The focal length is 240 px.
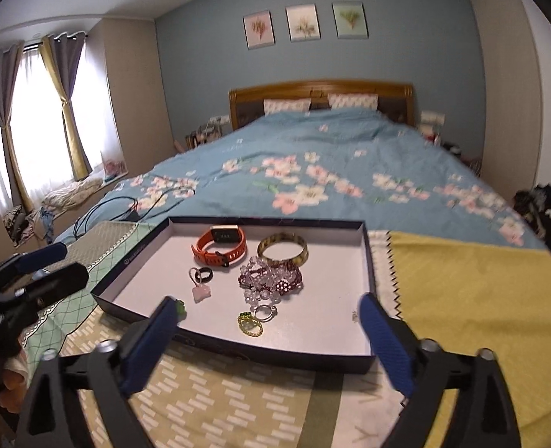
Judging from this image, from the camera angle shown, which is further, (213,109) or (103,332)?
(213,109)

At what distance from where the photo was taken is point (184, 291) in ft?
0.82

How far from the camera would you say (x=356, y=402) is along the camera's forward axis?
0.13 meters

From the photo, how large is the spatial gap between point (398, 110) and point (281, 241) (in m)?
2.08

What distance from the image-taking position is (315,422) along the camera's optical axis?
12.0 cm

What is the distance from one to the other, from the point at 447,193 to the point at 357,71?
1783 millimetres

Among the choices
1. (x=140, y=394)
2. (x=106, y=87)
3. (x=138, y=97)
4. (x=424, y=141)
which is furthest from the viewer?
(x=138, y=97)

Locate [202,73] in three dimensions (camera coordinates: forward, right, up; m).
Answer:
(2.202, -0.813, 1.737)

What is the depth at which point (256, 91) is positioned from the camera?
82.95 inches

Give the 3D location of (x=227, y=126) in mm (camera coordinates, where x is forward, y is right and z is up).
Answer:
(2459, -533, 1107)

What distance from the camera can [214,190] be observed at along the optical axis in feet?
2.12

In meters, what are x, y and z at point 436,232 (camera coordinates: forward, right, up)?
(0.428, 0.353, -0.014)

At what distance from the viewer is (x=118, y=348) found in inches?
2.36

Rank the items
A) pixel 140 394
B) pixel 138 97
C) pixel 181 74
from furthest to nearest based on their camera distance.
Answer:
pixel 181 74 → pixel 138 97 → pixel 140 394

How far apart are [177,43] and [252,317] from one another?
10.351ft

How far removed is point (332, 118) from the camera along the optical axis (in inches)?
67.64

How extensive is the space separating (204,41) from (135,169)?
1667 mm

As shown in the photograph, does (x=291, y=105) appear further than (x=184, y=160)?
Yes

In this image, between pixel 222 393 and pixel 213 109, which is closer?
pixel 222 393

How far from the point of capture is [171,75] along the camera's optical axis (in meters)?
2.29

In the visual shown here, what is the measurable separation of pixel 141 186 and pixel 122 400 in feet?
3.71

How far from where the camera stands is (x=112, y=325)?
8.02 inches

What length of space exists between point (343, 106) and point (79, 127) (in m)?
2.67
